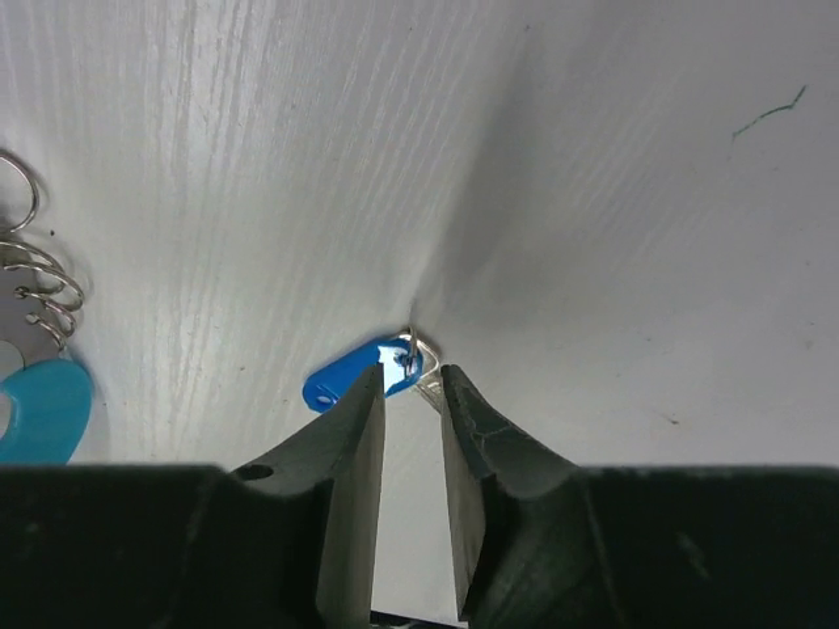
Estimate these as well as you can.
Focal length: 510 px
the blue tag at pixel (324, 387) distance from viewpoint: 18.3 cm
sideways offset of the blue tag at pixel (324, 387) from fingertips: 3.2 cm to the left
